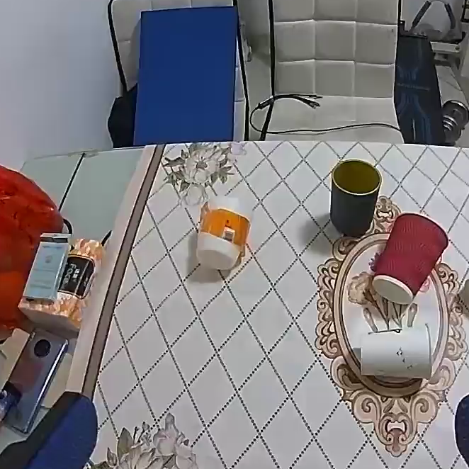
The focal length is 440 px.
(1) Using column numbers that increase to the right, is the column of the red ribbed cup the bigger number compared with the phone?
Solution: yes
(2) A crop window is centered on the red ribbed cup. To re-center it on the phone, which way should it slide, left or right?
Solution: left
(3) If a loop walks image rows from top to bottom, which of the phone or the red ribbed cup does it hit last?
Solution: the phone
